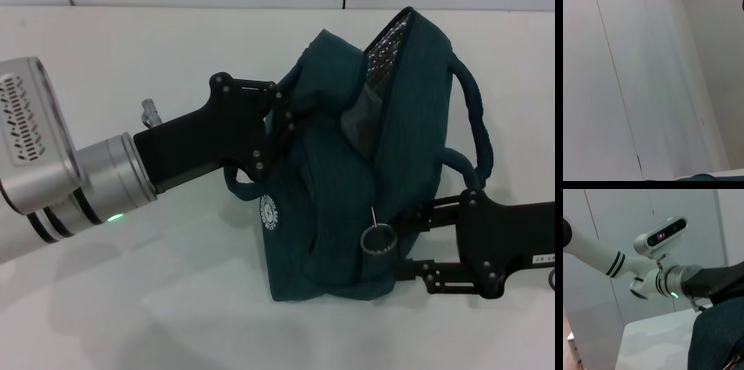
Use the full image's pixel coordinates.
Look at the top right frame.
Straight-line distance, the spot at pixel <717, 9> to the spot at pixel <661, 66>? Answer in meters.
I'd say 0.918 m.

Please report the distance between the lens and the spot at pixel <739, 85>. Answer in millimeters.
Roughly 1612 mm from the viewpoint.

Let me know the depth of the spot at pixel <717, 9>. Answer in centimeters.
Roughly 167.9 cm from the viewpoint.

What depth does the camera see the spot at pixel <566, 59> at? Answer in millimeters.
Around 531 mm.

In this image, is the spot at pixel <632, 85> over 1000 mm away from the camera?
No.

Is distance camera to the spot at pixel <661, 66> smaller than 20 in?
No.

